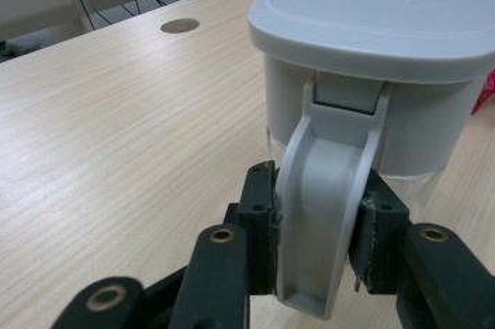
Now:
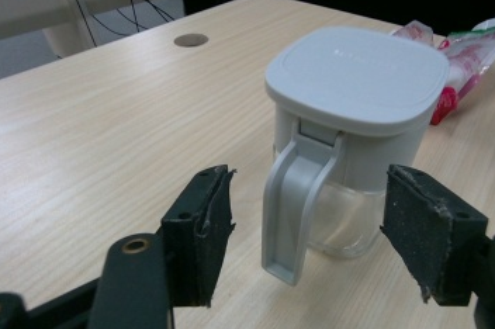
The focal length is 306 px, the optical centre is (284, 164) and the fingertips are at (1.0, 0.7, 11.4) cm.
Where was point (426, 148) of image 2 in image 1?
[463, 143]
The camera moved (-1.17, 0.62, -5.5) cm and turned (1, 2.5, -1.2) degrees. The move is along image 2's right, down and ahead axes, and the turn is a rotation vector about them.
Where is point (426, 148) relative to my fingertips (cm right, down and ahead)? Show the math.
Match in image 1: (463, 143)
Lens distortion: small
With the camera's turn undone = (463, 143) rotated by (-1, -2.5, 1.2) degrees = (446, 152)
Parallax in x = 446 - 426 = 20 px
Pixels from centre = 446 - 284 = 162 px
Depth = (focal length × move right - pixels from centre × move ahead) / parallax = (306 × (-1.17) - 162 × (-5.5)) / 20 = (-358.02 - (-891)) / 20 = 532.98 / 20 = 26.6 cm
Right of the camera = (x - centre x) × depth / focal length = (426 - 284) × 26.6 / 306 = 12.3 cm
Down from the camera = (y - centre y) × depth / focal length = (148 - 164) × 26.6 / 306 = -1.4 cm
Offset = (right, down, depth) - fingertips = (12.3, -1.4, 26.6) - (1.0, 0.7, 11.4) = (11.3, -2.1, 15.2) cm
Would closing now pinch that exact spot? no
